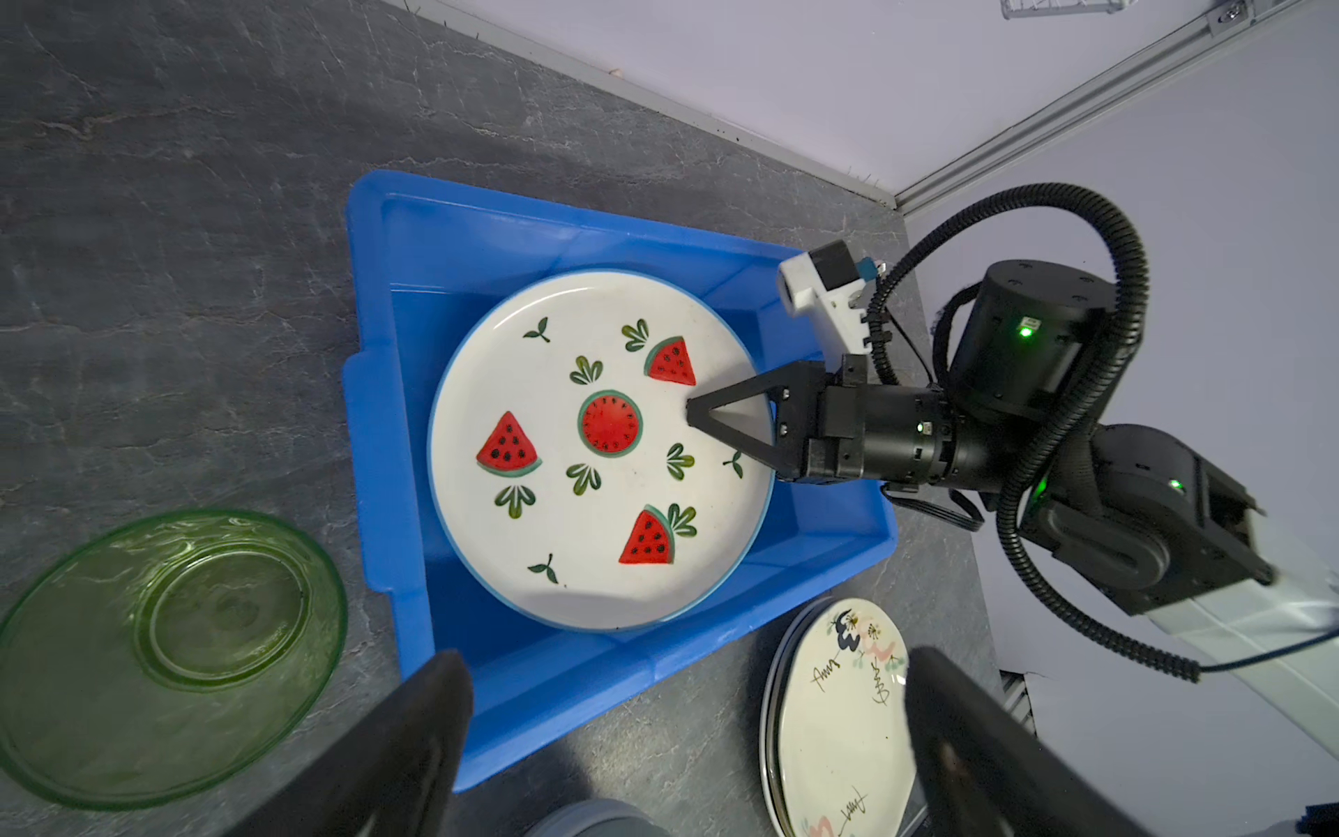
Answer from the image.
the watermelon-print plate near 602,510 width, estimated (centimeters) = 16.1
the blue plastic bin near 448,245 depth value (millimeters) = 259
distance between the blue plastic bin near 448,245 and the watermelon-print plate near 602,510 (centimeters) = 16.4
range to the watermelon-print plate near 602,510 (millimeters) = 285
